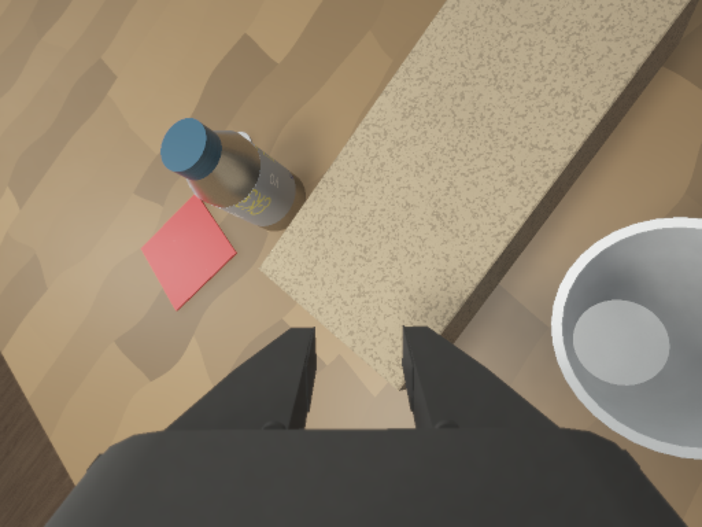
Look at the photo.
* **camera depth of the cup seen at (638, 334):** 230mm
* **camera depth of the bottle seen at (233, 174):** 254mm
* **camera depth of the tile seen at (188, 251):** 349mm
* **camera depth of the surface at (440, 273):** 222mm
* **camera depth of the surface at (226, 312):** 328mm
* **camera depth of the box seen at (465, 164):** 227mm
